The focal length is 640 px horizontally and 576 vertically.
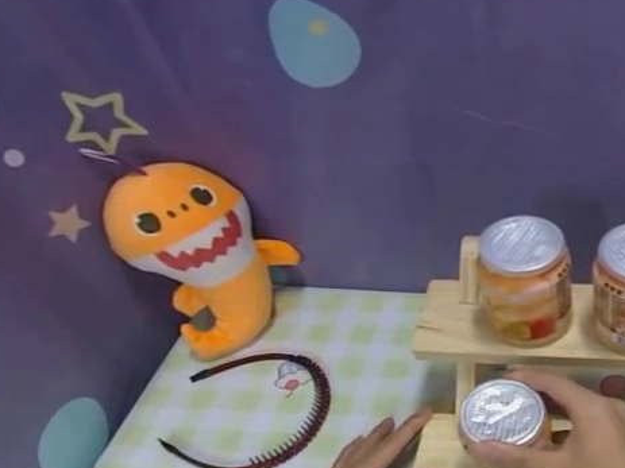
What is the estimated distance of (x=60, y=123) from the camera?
2.180 ft

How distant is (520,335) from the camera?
1.435 ft

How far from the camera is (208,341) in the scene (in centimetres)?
70.5

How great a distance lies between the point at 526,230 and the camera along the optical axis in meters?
0.41

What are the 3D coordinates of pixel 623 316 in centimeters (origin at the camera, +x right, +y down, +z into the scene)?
(19.7, 5.6, 38.5)

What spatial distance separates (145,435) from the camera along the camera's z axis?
2.182 feet

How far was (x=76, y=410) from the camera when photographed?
0.66 m

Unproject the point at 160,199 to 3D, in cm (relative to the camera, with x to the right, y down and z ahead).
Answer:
(-12.3, -2.9, 65.3)

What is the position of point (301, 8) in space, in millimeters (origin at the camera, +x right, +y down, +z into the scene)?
(-2, -173, 506)

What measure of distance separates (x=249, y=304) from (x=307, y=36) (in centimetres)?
30.8

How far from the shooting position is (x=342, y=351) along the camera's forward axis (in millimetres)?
678

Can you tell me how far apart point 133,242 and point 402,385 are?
0.28 m

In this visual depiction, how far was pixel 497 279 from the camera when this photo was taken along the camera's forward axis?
411 mm

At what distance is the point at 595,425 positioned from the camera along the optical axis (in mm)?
347
